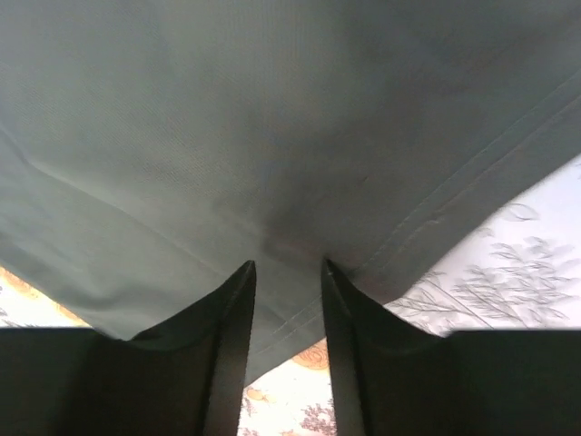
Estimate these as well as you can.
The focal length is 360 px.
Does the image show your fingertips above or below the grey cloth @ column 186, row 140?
below
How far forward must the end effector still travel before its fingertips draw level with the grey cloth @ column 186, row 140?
35 millimetres
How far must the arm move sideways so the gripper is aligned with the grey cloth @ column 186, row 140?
40 millimetres left
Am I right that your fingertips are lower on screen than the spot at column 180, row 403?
no
